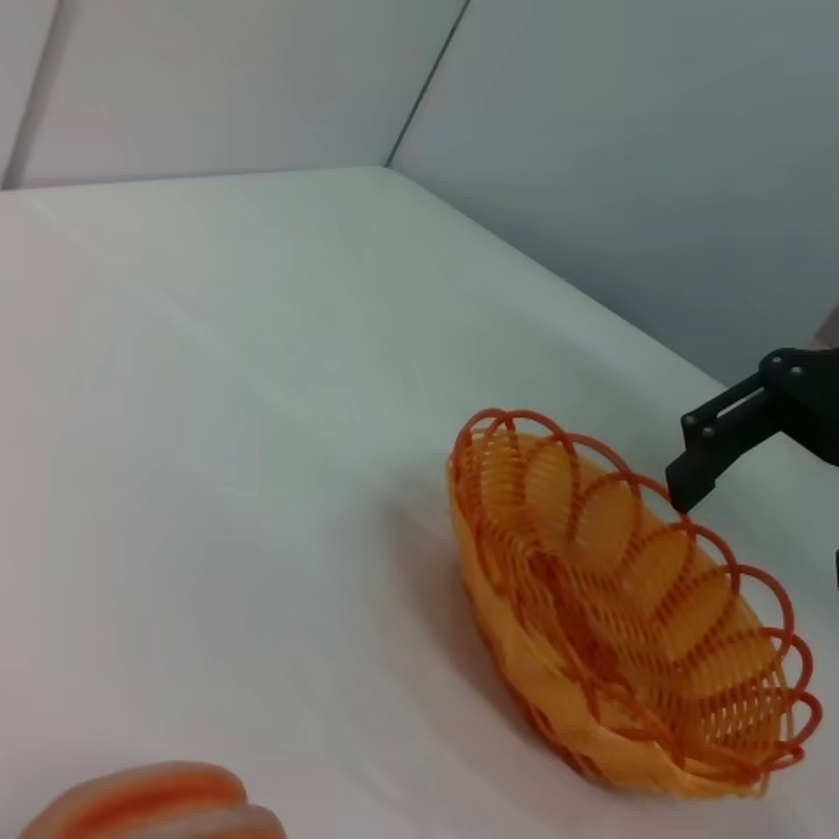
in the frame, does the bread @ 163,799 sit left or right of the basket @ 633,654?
left
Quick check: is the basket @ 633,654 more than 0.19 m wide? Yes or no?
no
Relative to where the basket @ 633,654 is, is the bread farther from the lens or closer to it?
closer
